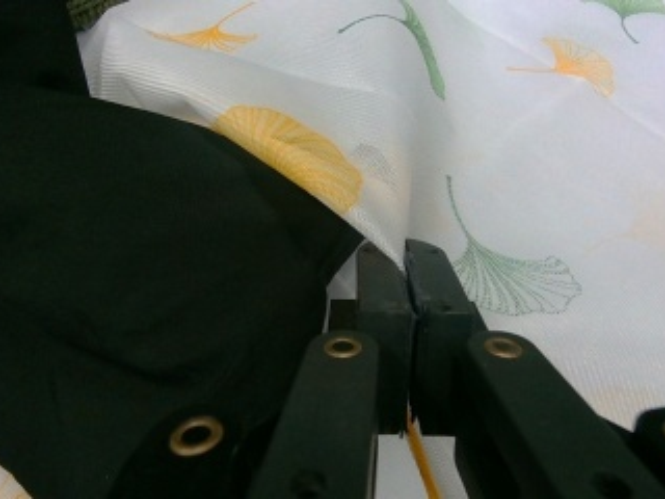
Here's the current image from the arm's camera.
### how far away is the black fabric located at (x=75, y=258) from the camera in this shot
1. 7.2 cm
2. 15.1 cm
2

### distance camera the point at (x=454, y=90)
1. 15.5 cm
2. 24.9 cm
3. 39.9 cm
2

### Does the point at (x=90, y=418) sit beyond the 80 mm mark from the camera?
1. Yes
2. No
1

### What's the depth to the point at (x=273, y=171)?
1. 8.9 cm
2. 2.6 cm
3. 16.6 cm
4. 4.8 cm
3

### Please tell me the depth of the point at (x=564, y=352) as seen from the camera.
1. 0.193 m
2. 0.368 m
1

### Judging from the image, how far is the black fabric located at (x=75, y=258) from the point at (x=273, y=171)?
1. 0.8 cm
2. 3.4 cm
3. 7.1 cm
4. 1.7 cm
3

